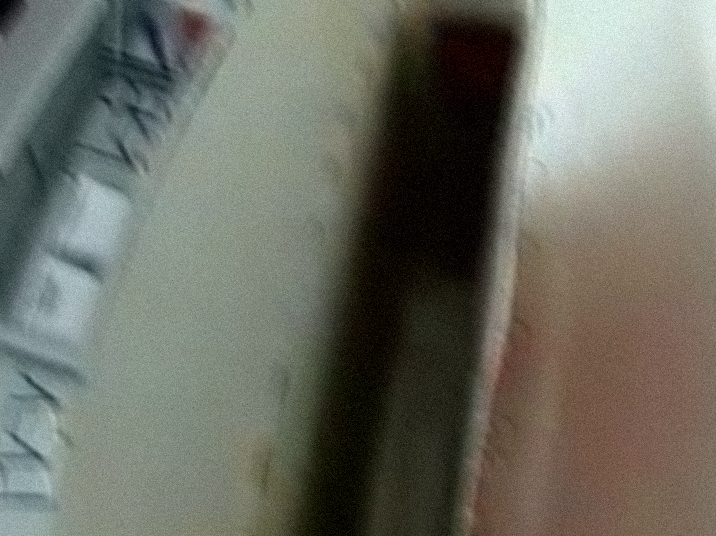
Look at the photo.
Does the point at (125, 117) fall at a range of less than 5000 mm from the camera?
yes
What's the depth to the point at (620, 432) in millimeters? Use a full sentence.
The camera's distance to the point at (620, 432) comes out to 153 mm.
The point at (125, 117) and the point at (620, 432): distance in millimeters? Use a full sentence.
The point at (620, 432) lies at a distance from the point at (125, 117) of about 2811 mm.
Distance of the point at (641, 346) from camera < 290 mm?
yes
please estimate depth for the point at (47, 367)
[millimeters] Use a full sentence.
The camera is separated from the point at (47, 367) by 2097 mm.
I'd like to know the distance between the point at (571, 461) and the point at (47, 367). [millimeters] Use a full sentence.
In the real scene, the point at (571, 461) and the point at (47, 367) are separated by 2396 mm, point to point.
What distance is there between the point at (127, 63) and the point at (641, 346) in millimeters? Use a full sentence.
The Euclidean distance from the point at (127, 63) to the point at (641, 346) measures 2946 mm.
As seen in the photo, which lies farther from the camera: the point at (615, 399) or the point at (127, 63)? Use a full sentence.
Between the point at (127, 63) and the point at (615, 399), the one that lies farther from the camera is the point at (127, 63).
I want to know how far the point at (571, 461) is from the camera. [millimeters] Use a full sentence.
The distance from the camera to the point at (571, 461) is 169 mm.
